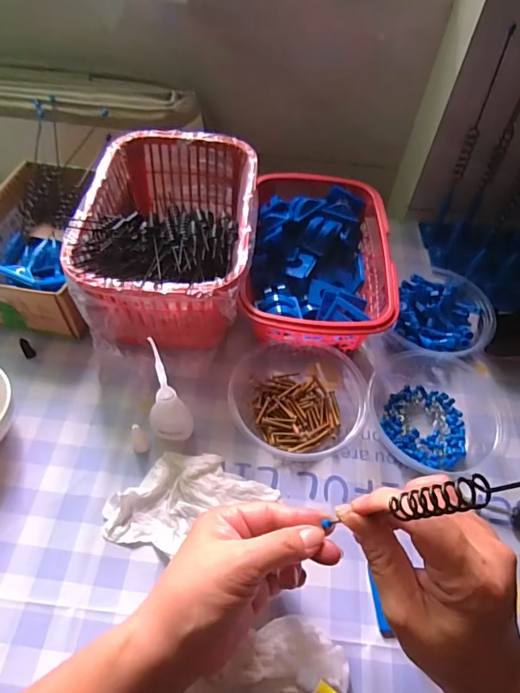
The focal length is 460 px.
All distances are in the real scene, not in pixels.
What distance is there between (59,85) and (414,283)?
46.7cm

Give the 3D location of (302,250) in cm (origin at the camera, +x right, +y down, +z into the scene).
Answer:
(4.6, -10.3, 49.5)

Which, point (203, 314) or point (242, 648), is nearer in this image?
point (242, 648)

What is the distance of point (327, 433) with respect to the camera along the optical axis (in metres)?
0.403

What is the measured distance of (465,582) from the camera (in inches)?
8.31

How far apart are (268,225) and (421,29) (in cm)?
29.9

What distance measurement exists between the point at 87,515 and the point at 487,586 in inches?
11.24

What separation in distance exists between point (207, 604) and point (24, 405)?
26.0cm

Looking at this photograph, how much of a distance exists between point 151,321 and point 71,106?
11.47 inches

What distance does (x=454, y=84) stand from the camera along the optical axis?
47.8cm

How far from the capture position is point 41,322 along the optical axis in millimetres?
433

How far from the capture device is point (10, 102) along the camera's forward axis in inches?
20.57

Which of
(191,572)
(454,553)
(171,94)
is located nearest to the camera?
(454,553)

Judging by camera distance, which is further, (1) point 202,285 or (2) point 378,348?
(2) point 378,348

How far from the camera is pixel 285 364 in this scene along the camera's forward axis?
0.451 metres

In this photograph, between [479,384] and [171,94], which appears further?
[171,94]

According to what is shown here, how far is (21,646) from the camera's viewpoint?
31.0 cm

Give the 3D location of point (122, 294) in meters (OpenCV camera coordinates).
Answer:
(-0.110, -0.041, 0.366)

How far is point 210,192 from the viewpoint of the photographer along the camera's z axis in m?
0.532

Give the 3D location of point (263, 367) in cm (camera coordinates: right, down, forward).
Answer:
(0.4, 2.0, 44.4)

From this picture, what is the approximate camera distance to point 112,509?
362 mm

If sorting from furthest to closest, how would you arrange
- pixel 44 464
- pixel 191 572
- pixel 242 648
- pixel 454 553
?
pixel 44 464, pixel 242 648, pixel 191 572, pixel 454 553

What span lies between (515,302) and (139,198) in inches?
17.18
